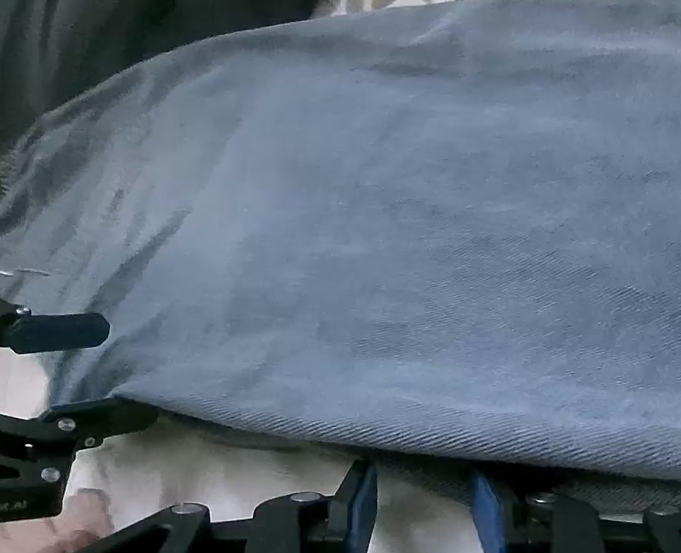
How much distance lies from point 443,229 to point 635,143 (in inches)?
3.40

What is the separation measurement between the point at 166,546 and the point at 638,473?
3.91 inches

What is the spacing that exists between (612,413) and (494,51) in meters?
0.216

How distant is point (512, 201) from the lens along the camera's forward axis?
0.208 meters

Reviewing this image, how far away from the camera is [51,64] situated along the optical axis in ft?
1.782

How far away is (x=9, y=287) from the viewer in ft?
1.376

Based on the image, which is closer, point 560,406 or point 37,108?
point 560,406

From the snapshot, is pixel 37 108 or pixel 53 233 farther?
pixel 37 108

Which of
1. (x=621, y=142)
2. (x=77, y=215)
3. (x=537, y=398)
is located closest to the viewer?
(x=537, y=398)

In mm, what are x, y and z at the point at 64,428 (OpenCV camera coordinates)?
(-105, 51, 179)

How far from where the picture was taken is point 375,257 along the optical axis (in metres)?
0.230

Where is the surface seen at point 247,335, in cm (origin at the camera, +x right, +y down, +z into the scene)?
(-4.2, 2.6, 24.2)

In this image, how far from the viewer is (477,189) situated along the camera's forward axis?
0.726 feet

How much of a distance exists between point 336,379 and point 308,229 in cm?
10.7

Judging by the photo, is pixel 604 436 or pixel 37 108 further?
pixel 37 108

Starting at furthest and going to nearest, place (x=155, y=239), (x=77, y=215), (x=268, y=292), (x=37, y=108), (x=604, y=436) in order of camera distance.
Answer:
(x=37, y=108)
(x=77, y=215)
(x=155, y=239)
(x=268, y=292)
(x=604, y=436)

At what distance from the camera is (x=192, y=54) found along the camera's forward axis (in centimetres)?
42.5

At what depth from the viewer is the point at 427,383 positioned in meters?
0.162

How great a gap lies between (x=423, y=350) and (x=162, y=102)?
35.1 centimetres

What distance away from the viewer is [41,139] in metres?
0.514

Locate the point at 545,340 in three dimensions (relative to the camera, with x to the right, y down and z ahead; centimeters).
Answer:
(6.6, 2.0, 16.7)

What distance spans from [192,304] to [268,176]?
0.277 ft

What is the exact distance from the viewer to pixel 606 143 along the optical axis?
0.652 feet
